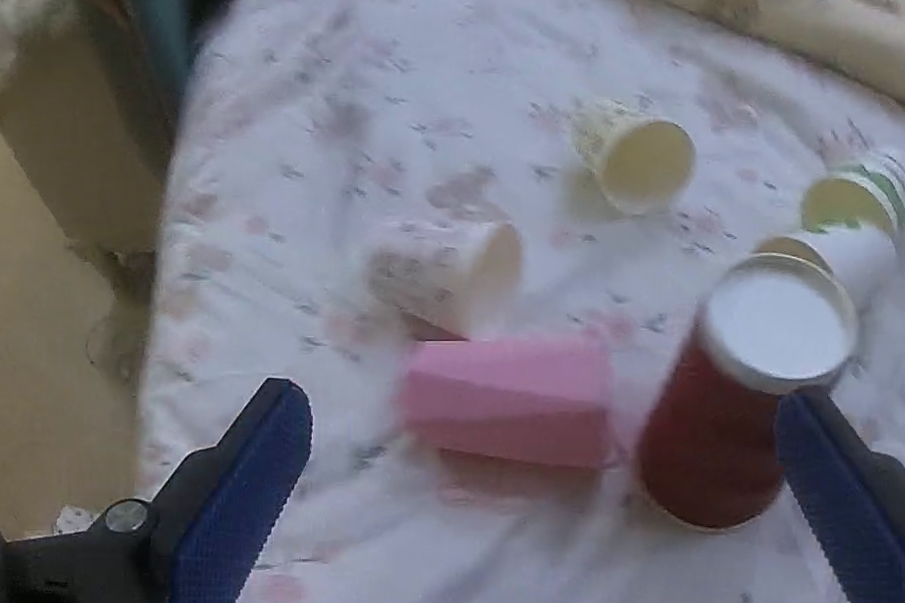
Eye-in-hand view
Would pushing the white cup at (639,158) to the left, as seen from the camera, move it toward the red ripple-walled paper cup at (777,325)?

no

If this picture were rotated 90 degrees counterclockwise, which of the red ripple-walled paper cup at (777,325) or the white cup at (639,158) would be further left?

the white cup

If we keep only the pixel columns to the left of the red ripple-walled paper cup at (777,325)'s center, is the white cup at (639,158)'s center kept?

yes

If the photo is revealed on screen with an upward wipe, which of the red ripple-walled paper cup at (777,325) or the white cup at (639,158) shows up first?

the red ripple-walled paper cup

